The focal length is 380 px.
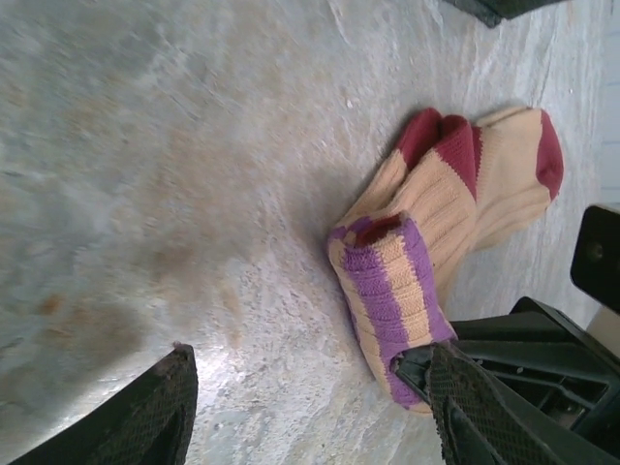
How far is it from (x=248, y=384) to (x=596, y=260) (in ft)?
0.532

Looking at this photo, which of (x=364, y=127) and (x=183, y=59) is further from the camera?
(x=364, y=127)

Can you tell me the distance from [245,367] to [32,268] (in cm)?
7.2

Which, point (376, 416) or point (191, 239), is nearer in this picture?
point (191, 239)

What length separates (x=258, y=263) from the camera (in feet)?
0.430

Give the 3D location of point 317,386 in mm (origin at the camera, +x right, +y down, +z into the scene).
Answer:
(3, 62, 156)

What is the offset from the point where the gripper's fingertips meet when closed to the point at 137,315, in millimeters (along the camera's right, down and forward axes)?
(-49, -10, 9)

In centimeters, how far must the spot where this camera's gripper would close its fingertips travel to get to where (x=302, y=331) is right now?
5.3

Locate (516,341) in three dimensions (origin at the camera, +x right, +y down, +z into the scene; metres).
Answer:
(0.094, 0.048, 0.170)

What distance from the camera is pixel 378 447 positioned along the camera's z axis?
189 mm

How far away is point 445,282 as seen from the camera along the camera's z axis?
0.200 metres

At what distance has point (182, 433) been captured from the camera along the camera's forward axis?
0.277ft

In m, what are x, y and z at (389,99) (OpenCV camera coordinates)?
(0.037, -0.062, 0.174)

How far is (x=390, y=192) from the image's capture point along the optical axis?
0.170 meters

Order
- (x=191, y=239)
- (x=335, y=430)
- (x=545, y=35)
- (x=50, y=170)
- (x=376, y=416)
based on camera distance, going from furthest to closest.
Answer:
(x=545, y=35) → (x=376, y=416) → (x=335, y=430) → (x=191, y=239) → (x=50, y=170)

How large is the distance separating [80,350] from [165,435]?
0.114ft

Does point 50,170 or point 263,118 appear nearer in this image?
point 50,170

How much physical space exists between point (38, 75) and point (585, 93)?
494 millimetres

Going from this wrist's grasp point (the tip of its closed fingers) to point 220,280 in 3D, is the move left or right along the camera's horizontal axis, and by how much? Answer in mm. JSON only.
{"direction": "left", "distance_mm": 30}

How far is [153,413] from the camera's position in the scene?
0.230 feet

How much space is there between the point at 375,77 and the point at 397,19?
0.108 ft

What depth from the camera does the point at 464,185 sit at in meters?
0.185

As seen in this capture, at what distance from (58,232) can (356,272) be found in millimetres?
90

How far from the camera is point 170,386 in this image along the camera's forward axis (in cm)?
7.7

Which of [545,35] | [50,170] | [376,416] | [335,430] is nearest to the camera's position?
[50,170]

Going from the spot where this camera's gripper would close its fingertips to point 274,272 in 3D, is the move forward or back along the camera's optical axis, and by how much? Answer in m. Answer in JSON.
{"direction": "forward", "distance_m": 0.041}

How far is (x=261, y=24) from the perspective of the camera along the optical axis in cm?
12.5
